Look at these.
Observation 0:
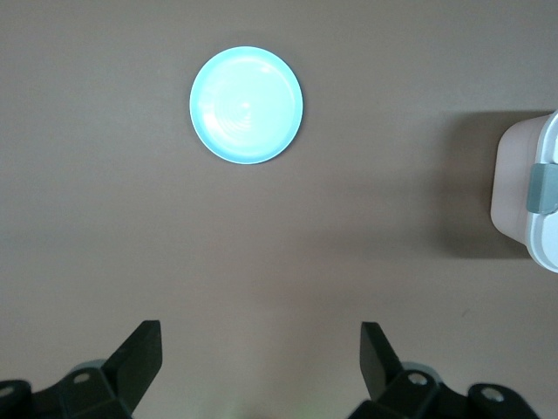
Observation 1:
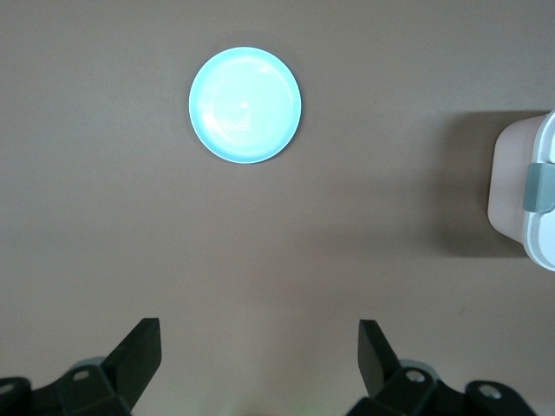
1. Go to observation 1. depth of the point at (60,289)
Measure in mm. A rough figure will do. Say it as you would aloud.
Six hundred thirty-seven millimetres.
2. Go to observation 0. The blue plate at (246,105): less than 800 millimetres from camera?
Yes.
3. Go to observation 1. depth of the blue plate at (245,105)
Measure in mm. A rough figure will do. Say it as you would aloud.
Five hundred sixty-six millimetres.
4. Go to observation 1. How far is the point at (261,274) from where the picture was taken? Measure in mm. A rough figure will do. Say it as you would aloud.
Six hundred twenty-five millimetres.
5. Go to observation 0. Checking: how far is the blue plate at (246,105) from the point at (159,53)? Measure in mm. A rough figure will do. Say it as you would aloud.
One hundred sixty-five millimetres.
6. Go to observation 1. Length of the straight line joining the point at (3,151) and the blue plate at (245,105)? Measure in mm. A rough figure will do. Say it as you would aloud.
Four hundred thirty-seven millimetres.
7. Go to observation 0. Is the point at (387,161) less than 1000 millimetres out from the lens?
Yes.
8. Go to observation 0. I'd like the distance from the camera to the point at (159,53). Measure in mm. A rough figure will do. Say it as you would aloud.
Five hundred fifty-five millimetres.
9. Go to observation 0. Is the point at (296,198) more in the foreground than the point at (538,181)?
No.
